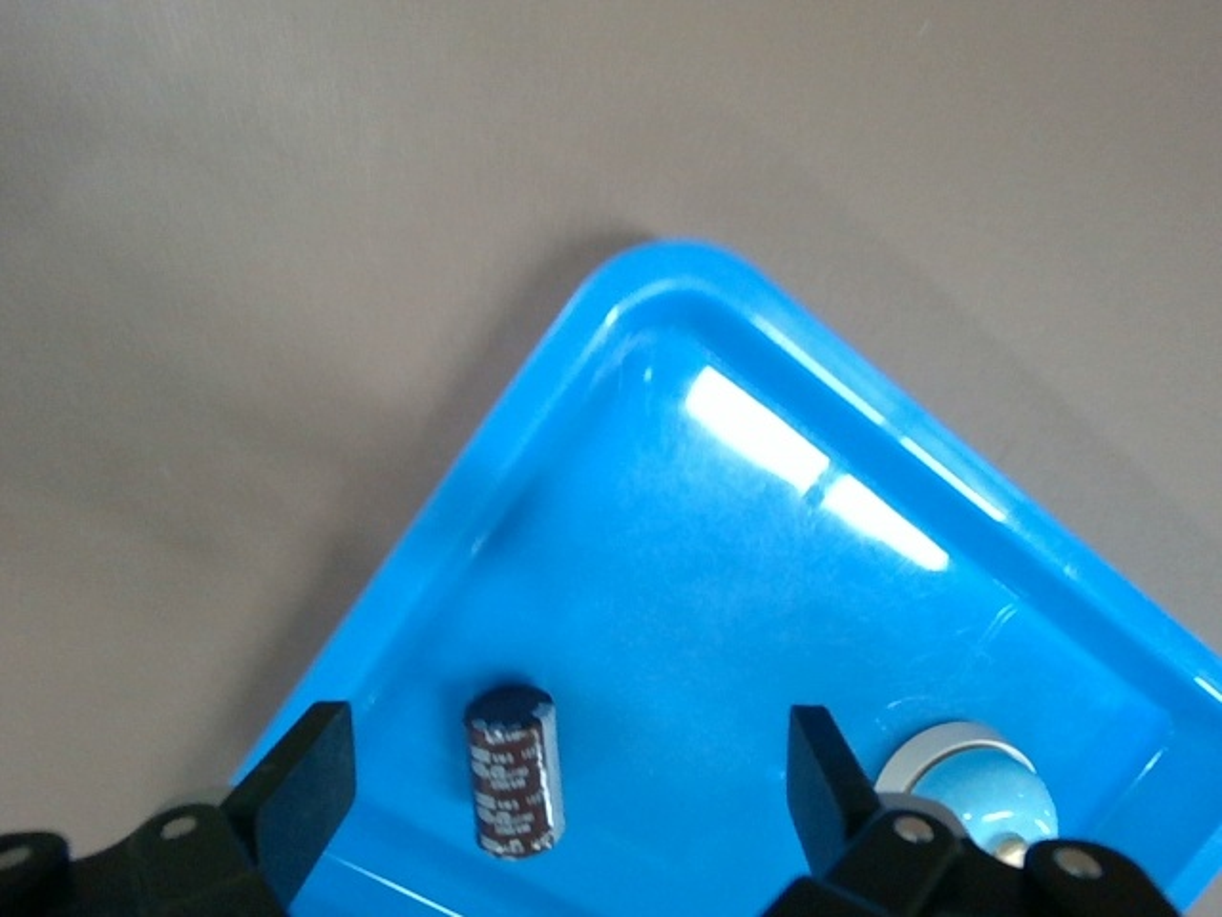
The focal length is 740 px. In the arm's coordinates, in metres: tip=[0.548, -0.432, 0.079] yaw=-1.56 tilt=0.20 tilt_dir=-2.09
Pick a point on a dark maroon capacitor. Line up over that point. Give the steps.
Dark maroon capacitor: at (510, 721)
Going straight down, the gripper lands at: (542, 606)
Gap right in the picture ≈ -0.012 m
Gap up in the picture ≈ -0.028 m
Picture right, in the arm's axes = (cos(yaw), sin(yaw)) = (cos(-1.56), sin(-1.56)) = (0.011, -1.000)
Picture up, in the arm's axes = (-sin(yaw), cos(yaw)) = (1.000, 0.011)
Move = gap right × picture right + gap up × picture up = -0.012 × (0.011, -1.000) + (-0.028) × (1.000, 0.011) = (-0.028, 0.012) m
New position = tip + move = (0.548, -0.432) + (-0.028, 0.012) = (0.520, -0.420) m
Length of the move = √((-0.028)² + 0.012²) = 0.030 m
Lined up before the move (within 0.02 m)? 0.030 ≥ 0.02, so no
